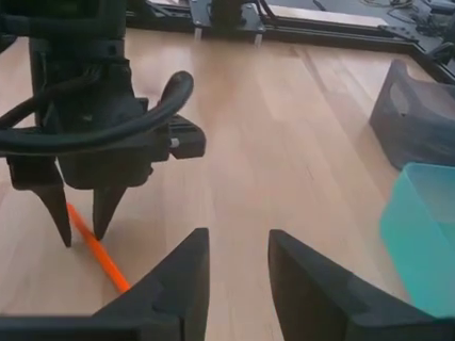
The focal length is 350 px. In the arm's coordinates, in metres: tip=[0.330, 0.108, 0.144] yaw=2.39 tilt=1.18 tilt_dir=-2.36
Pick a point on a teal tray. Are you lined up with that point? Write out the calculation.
Teal tray: at (451, 250)
Spot straight below the gripper: below the picture
Offset right in the picture ≈ 0.172 m
Offset up in the picture ≈ 0.083 m
Picture right, in the arm's axes = (cos(yaw), sin(yaw)) = (cos(2.39), sin(2.39)) = (-0.731, 0.683)
Picture up, in the arm's axes = (-sin(yaw), cos(yaw)) = (-0.683, -0.731)
Move = offset right × picture right + offset up × picture up = 0.172 × (-0.731, 0.683) + 0.083 × (-0.683, -0.731) = (-0.182, 0.057) m
Goal = tip + move = (0.330, 0.108) + (-0.182, 0.057) = (0.148, 0.165) m
Length of the move = √((-0.182)² + 0.057²) = 0.191 m
Lined up (within 0.02 m)? 0.191 ≥ 0.02, so no
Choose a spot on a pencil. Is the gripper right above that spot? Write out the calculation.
Pencil: at (99, 256)
Spot straight below the gripper: below the picture
Offset right in the picture ≈ -0.085 m
Offset up in the picture ≈ 0.097 m
Picture right, in the arm's axes = (cos(yaw), sin(yaw)) = (cos(2.39), sin(2.39)) = (-0.731, 0.683)
Picture up, in the arm's axes = (-sin(yaw), cos(yaw)) = (-0.683, -0.731)
Move = offset right × picture right + offset up × picture up = -0.085 × (-0.731, 0.683) + 0.097 × (-0.683, -0.731) = (-0.004, -0.129) m
Goal = tip + move = (0.330, 0.108) + (-0.004, -0.129) = (0.326, -0.021) m
Length of the move = √((-0.004)² + (-0.129)²) = 0.129 m
Lined up (within 0.02 m)? 0.129 ≥ 0.02, so no
